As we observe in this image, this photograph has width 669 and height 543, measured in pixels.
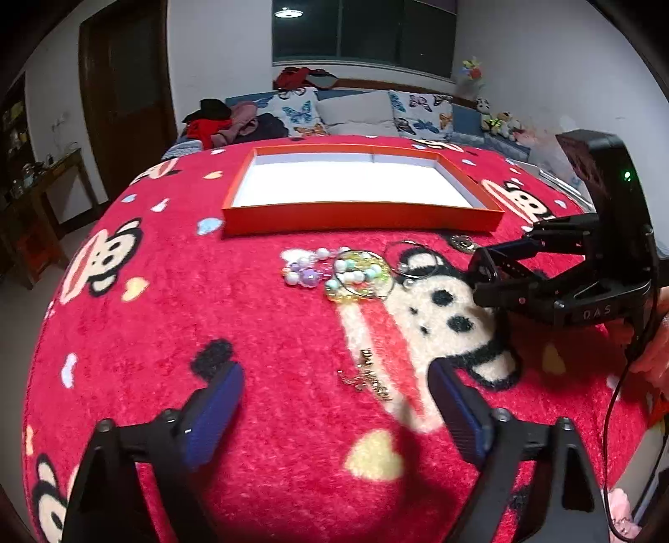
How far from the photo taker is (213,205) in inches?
10.75

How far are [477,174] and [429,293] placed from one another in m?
0.359

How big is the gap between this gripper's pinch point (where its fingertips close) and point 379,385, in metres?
0.034

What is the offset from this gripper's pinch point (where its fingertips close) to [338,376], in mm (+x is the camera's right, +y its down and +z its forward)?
(2, 15, 12)

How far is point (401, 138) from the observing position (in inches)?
20.03

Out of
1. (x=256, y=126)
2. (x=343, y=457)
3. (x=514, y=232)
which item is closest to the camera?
(x=343, y=457)

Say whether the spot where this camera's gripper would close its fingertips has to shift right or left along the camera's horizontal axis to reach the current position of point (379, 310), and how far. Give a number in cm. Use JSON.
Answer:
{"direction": "right", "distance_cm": 3.1}

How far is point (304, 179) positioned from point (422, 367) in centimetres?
26.9

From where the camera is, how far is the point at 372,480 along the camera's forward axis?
0.103 m

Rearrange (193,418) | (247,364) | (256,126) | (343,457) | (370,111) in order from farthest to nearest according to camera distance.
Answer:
1. (370,111)
2. (256,126)
3. (247,364)
4. (343,457)
5. (193,418)

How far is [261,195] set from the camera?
0.279 metres

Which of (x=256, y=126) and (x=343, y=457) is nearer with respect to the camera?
(x=343, y=457)

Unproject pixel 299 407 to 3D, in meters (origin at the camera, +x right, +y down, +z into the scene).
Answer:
(-0.019, 0.064, 0.129)

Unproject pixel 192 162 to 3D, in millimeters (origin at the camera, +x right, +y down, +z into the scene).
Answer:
(-276, -248, 398)

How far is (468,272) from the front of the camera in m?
0.203

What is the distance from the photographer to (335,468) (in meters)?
0.107

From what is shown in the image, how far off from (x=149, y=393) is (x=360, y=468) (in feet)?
0.445

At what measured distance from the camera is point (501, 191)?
359 mm

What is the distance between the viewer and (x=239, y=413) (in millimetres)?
124

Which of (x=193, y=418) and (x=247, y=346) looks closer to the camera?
(x=193, y=418)

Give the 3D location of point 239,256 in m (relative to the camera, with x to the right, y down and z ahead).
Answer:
(-0.082, -0.029, 0.210)

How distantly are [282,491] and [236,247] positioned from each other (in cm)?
19.5

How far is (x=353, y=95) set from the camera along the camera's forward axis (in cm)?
145.2

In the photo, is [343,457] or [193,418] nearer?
[193,418]

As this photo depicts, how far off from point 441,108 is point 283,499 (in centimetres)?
232.1

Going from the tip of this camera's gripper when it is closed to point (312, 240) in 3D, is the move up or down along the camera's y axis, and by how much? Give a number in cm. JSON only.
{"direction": "up", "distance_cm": 8.0}

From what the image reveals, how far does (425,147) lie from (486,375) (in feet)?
1.646
